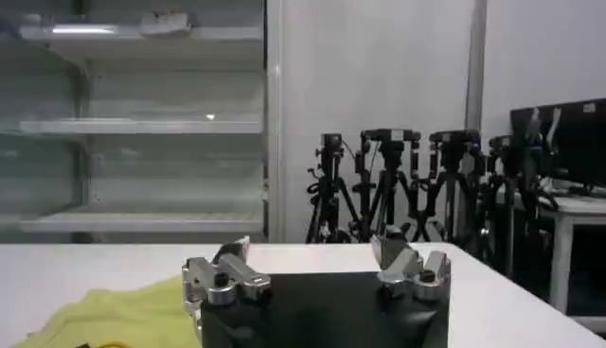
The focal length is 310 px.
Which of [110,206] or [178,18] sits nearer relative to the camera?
[178,18]

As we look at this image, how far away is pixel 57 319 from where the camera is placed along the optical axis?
0.386 m

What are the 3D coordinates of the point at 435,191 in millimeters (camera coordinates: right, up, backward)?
(587, -53, -1432)

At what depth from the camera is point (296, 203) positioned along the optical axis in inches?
67.97

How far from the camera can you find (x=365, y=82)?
5.665 feet

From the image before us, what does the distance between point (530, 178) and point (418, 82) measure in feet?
2.546

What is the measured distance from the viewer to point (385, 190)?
1327mm

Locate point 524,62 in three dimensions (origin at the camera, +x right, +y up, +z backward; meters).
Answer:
(1.224, 0.659, -1.748)

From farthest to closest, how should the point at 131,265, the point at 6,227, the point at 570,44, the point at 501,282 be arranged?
the point at 570,44
the point at 6,227
the point at 131,265
the point at 501,282

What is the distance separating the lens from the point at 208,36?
115.2 cm

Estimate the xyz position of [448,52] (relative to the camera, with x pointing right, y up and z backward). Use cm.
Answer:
(79.0, 71.1, -173.9)

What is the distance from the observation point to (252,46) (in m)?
1.269

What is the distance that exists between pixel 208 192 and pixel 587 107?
1.675 metres

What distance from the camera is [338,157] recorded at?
1178 mm

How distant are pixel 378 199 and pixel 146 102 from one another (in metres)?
1.192

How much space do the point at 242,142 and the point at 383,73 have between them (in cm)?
86.7

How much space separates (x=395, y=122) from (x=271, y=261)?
1368 mm

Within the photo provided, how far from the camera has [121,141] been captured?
1.495 m

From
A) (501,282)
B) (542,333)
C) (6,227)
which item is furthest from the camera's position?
(6,227)

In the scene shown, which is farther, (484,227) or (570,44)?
(570,44)

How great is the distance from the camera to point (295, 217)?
1726 millimetres

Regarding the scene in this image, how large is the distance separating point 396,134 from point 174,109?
105.3 centimetres

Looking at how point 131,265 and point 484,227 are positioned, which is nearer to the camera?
point 131,265
